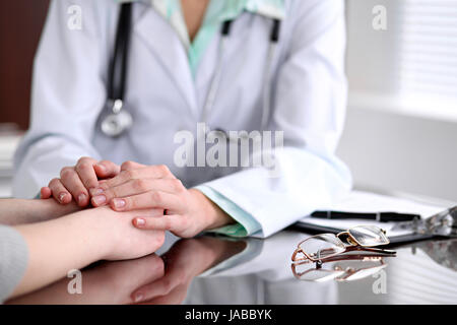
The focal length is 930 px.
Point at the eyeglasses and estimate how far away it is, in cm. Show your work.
Location: (339, 246)
Endpoints: (294, 252), (386, 237)
Size in pixels = sqrt((386 - 294)**2 + (252 - 237)**2) = 93 px
True size ~ 10.3 cm
Distance from the camera = focal length * true size / size in pixels = 930 * 10.3 / 93 = 103.0 cm
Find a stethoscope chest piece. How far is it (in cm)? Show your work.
Location: (116, 120)
Endpoints: (110, 136), (122, 102)
Size in pixels = sqrt((122 - 110)**2 + (136 - 102)**2) = 36 px
True size ~ 5.6 cm
Distance from the camera = focal length * true size / size in pixels = 930 * 5.6 / 36 = 144.7 cm
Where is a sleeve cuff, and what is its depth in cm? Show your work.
Location: (233, 211)
Endpoints: (200, 185), (252, 234)
Size in pixels = sqrt((252 - 200)**2 + (234 - 185)**2) = 71 px
True size ~ 8.6 cm
Distance from the camera = focal length * true size / size in pixels = 930 * 8.6 / 71 = 112.6 cm
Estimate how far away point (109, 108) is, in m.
1.427
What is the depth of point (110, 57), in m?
1.457
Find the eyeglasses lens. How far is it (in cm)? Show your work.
Location: (322, 246)
Endpoints: (300, 247), (343, 245)
Size in pixels = sqrt((343 - 300)**2 + (247 - 245)**2) = 43 px
True size ~ 4.8 cm
Distance from the camera = focal length * true size / size in pixels = 930 * 4.8 / 43 = 103.8 cm
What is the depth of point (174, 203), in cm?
106.6
